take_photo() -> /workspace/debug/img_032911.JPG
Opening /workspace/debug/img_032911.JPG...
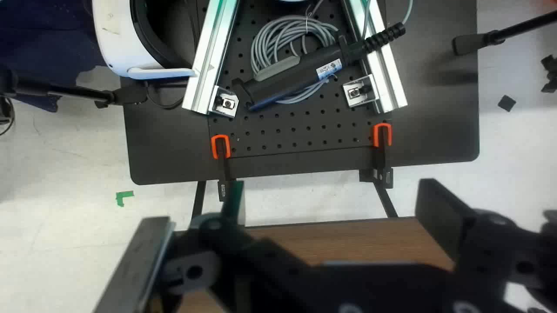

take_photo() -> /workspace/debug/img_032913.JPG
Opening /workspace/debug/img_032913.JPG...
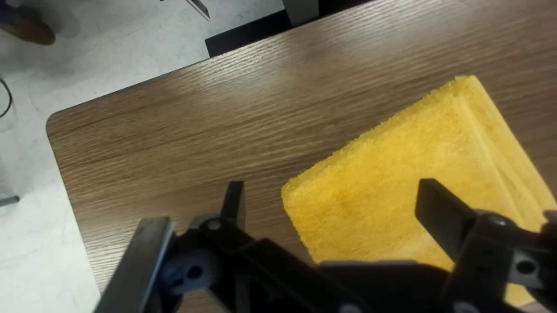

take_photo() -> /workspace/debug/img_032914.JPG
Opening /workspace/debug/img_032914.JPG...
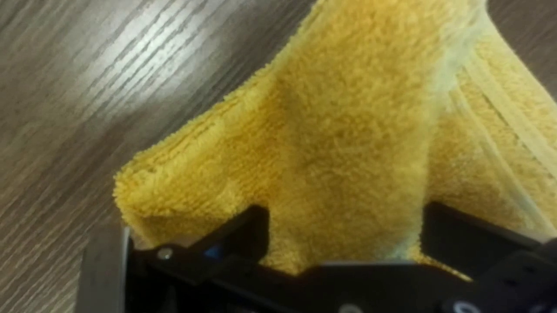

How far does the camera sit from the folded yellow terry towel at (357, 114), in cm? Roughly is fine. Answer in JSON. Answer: {"answer_cm": 12}
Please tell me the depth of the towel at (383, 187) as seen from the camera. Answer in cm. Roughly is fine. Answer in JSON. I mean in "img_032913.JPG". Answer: {"answer_cm": 26}
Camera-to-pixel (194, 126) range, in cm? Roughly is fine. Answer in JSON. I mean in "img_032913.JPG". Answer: {"answer_cm": 29}
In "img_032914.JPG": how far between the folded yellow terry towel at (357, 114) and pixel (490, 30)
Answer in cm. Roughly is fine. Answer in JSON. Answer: {"answer_cm": 6}
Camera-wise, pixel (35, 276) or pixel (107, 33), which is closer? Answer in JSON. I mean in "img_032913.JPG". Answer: {"answer": "pixel (107, 33)"}
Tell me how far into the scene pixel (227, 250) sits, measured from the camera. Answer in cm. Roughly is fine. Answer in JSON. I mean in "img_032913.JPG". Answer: {"answer_cm": 10}
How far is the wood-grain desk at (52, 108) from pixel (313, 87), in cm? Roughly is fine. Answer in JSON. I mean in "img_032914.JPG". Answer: {"answer_cm": 11}
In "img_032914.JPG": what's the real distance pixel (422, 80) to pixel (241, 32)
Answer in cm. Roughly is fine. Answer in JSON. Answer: {"answer_cm": 7}
